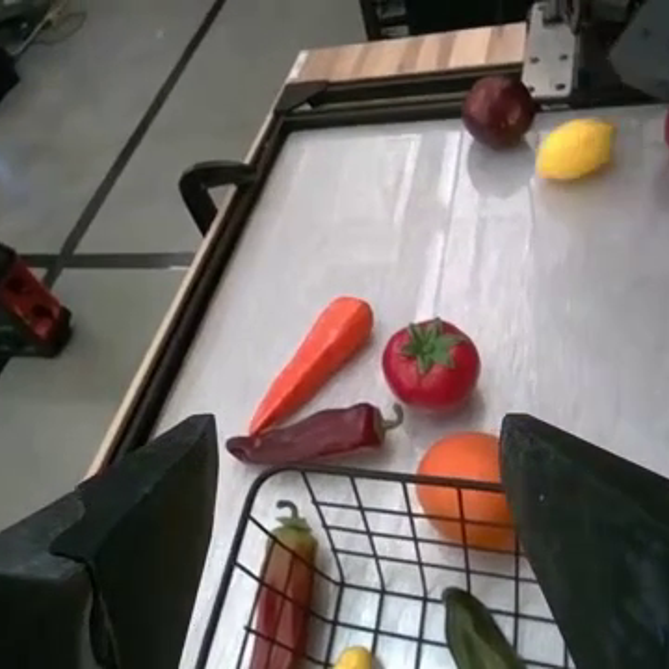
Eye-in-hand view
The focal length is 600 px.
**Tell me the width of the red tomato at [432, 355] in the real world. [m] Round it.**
0.07 m

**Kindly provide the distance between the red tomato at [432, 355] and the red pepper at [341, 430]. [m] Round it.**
0.09 m

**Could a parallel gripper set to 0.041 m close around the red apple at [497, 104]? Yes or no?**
no

